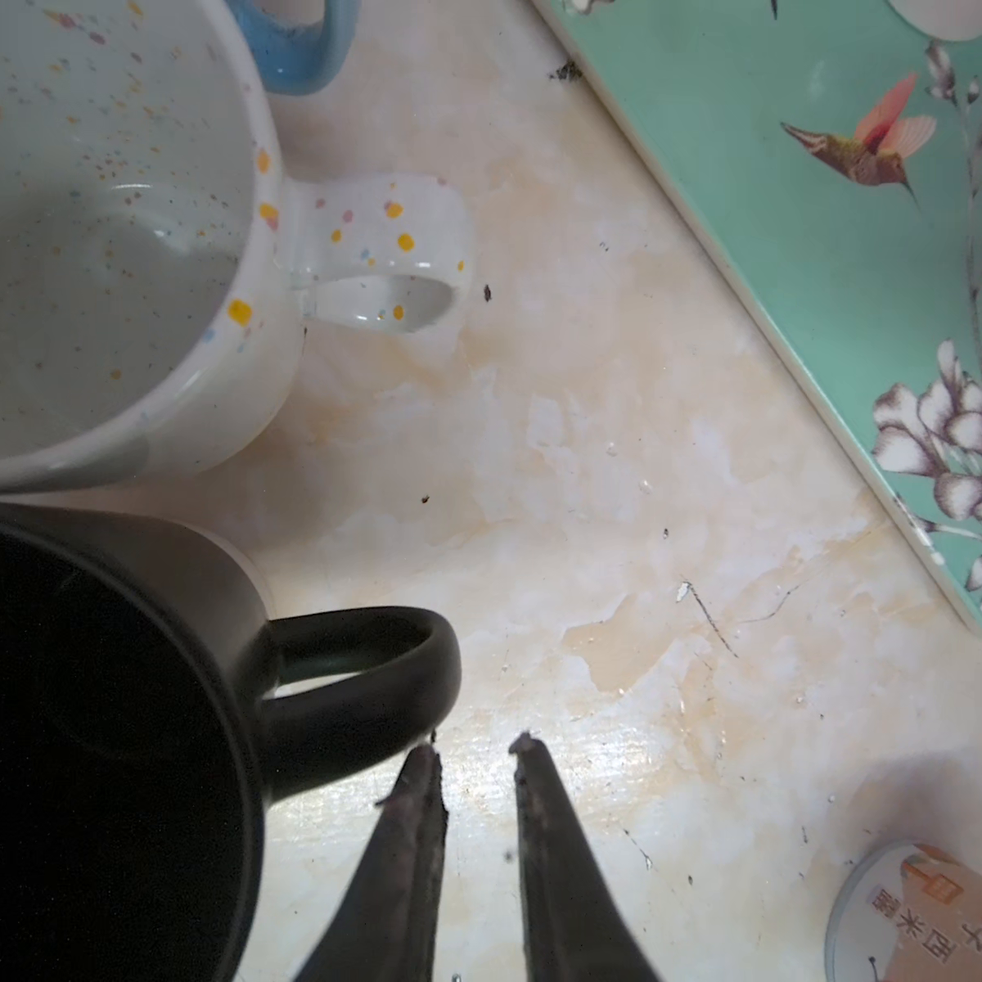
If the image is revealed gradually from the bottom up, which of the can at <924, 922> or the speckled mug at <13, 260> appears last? The speckled mug.
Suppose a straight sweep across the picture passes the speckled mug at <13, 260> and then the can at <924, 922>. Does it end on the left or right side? Right.
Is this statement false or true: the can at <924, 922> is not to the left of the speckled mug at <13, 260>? True.
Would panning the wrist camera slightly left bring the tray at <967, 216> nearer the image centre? No.
